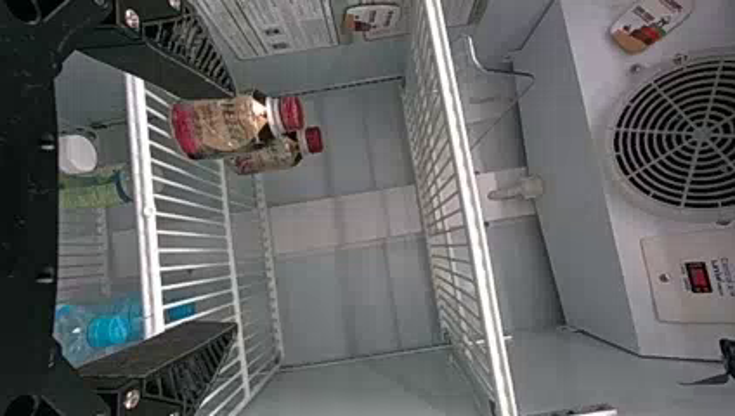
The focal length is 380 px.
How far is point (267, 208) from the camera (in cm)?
67.5
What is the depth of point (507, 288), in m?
0.655
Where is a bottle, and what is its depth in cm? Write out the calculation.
Pixel: (217, 125)
Edges: (174, 133), (303, 114)
Apparent size = sqrt((303 - 174)^2 + (133 - 114)^2) = 130 px
Real size: about 13.2 cm
Distance from the camera = focal length * real size / apparent size = 380 * 13.2 / 130 = 38.6 cm
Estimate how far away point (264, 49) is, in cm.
52.5
